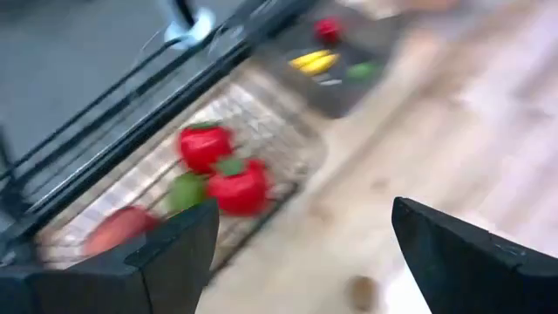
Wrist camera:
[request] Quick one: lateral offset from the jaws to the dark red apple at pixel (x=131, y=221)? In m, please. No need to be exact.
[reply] Close to 0.17 m to the left.
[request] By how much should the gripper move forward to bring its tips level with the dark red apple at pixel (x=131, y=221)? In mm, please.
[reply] About 160 mm.
